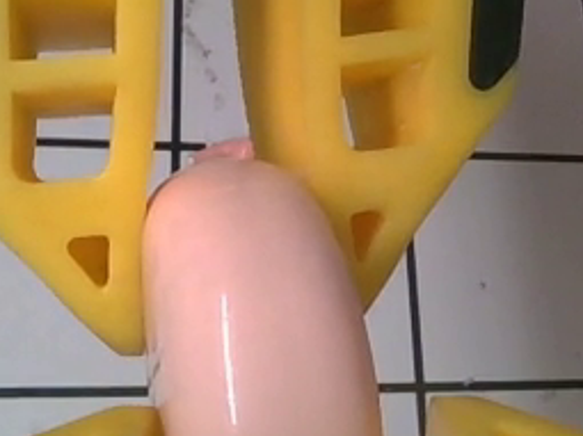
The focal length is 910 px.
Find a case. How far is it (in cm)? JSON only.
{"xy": [266, 425], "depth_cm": 7.7}
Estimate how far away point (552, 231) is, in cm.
39.9
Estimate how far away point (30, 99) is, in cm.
9.3
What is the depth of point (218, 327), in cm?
8.1
